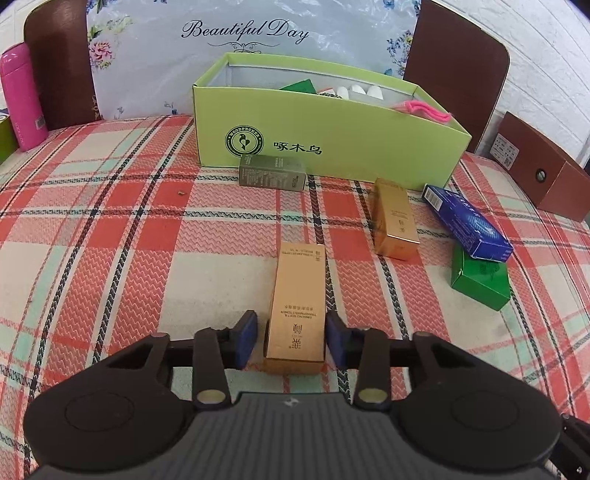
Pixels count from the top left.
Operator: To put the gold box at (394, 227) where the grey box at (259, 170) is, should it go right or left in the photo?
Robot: left
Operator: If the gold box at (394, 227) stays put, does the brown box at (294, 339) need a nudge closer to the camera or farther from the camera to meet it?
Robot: farther
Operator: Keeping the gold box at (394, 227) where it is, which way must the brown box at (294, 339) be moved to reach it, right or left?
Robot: right
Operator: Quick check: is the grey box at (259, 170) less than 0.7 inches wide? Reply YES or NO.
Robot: NO
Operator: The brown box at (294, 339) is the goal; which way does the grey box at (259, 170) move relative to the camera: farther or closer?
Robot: closer
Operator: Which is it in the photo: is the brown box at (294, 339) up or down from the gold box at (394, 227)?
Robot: down
